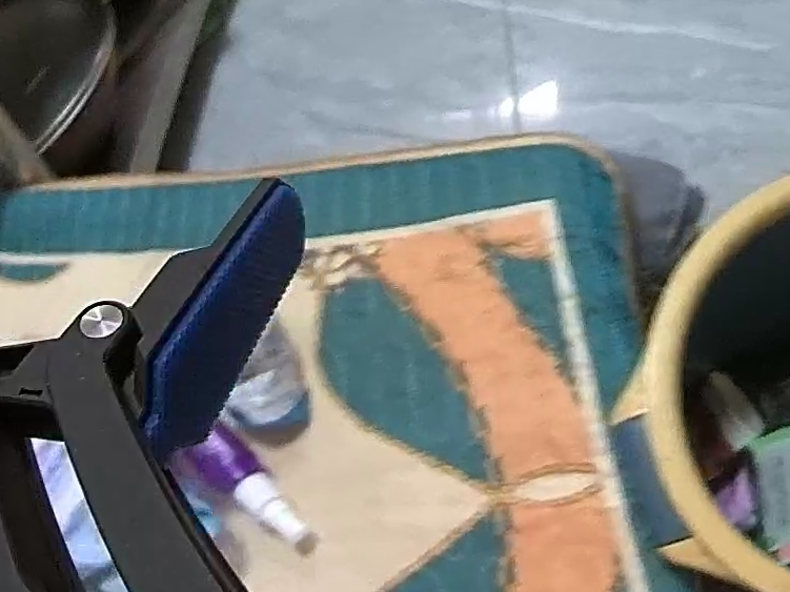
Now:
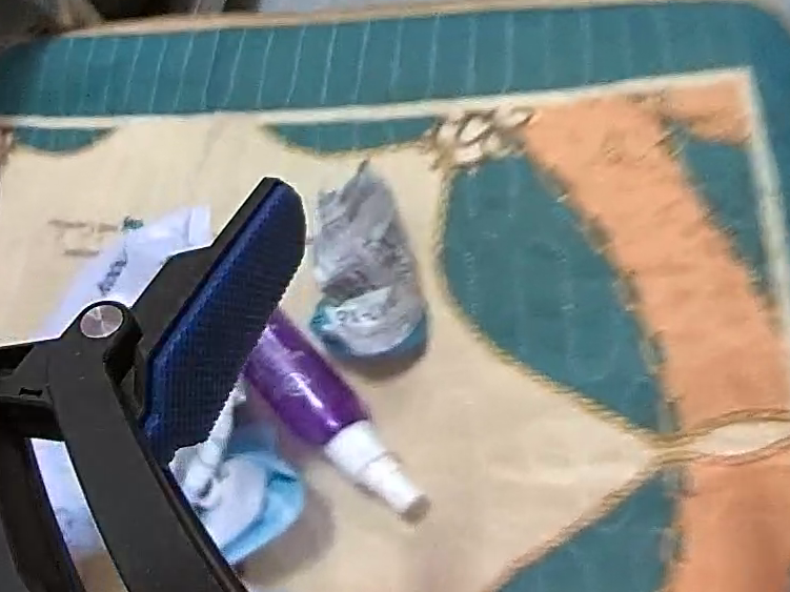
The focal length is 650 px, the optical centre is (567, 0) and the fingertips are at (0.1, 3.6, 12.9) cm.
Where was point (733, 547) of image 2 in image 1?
[558, 573]
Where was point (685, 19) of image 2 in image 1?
[502, 163]
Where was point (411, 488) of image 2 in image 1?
[300, 524]
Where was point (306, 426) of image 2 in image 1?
[218, 477]
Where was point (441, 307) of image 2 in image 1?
[319, 391]
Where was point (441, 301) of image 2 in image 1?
[319, 386]
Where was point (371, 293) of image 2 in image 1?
[260, 376]
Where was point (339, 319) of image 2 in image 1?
[238, 396]
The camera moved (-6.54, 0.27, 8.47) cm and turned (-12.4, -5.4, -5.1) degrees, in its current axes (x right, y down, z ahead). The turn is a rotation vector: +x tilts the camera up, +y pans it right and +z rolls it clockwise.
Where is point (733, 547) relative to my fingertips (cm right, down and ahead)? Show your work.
Same point in image 1: (558, 573)
Lens distortion: too large to triangulate
Depth by eye: about 17.2 cm
Right of the camera: about 6.2 cm
Down from the camera: about 20.5 cm
From the fingertips = (right, down, depth) - fingertips = (6.2, 20.5, 17.2) - (0.1, 3.6, 12.9) = (6.1, 16.9, 4.3) cm
Would closing now pinch that exact spot? no
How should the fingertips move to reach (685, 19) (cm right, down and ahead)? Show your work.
Same point in image 1: (502, 163)
Lens distortion: small
With the camera's turn undone = (502, 163) rotated by (12.4, 5.4, 5.1) degrees = (557, 15)
Shift in x = 557 - 685 = -128 px
Pixels from centre = 557 - 567 = -10 px
Depth = (focal length * move right - pixels from centre * move ahead) / shift = (650 * (-6.54) - (-10) * 8.47) / (-128) = (-4251 - (-84.7)) / (-128) = -4166.3 / (-128) = 32.5 cm
Right of the camera = (x - centre x) * depth / focal length = (685 - 567) * 32.5 / 650 = 5.9 cm
Down from the camera = (y - centre y) * depth / focal length = (19 - 0) * 32.5 / 650 = 0.9 cm
From the fingertips = (right, down, depth) - fingertips = (5.9, 0.9, 32.5) - (0.1, 3.6, 12.9) = (5.8, -2.7, 19.6) cm
Would closing now pinch that exact spot? no
